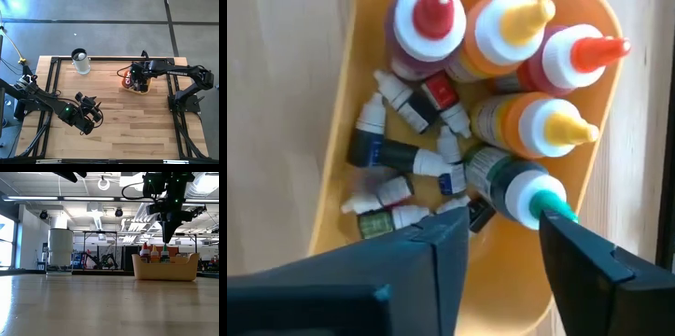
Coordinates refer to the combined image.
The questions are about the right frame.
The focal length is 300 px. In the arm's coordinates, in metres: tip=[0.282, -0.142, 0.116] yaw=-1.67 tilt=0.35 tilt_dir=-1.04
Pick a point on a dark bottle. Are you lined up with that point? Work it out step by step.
Dark bottle: pixel (522, 191)
Going straight down, the gripper lands at: (454, 176)
Offset right in the picture ~ 0.018 m
Offset up in the picture ~ 0.004 m
Picture right, in the arm's axes = (cos(yaw), sin(yaw)) = (cos(-1.67), sin(-1.67)) = (-0.099, -0.995)
Picture up, in the arm's axes = (-sin(yaw), cos(yaw)) = (0.995, -0.099)
Move = offset right * picture right + offset up * picture up = 0.018 * (-0.099, -0.995) + 0.004 * (0.995, -0.099) = (0.002, -0.018) m
New position = tip + move = (0.282, -0.142) + (0.002, -0.018) = (0.284, -0.160) m
Distance to move = sqrt(0.002**2 + (-0.018)**2) = 0.018 m
Lined up (within 0.02 m)? 0.018 < 0.02, so yes
